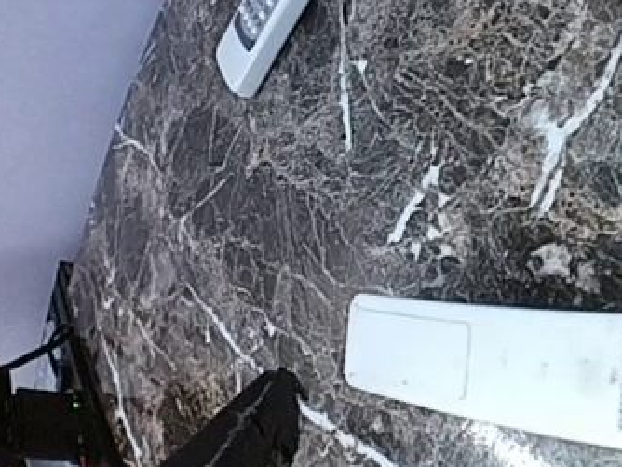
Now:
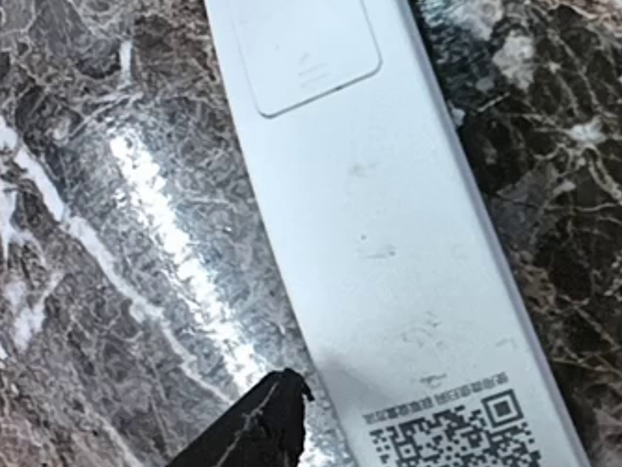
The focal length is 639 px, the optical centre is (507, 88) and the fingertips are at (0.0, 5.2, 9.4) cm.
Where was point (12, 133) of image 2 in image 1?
[349, 437]
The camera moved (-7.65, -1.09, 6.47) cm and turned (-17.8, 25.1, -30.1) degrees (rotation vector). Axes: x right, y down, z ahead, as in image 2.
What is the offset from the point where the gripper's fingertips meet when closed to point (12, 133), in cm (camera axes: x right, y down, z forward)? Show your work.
Match in image 1: (349, 437)
Lens distortion: too large to triangulate
Depth by eye ≈ 13.1 cm
Right of the camera ≈ -12.9 cm
Down from the camera ≈ 1.2 cm
Offset = (right, down, depth) - fingertips = (-12.9, 1.2, 13.1) - (0.0, 5.2, 9.4) = (-12.9, -4.0, 3.7) cm
Between the fingers? no
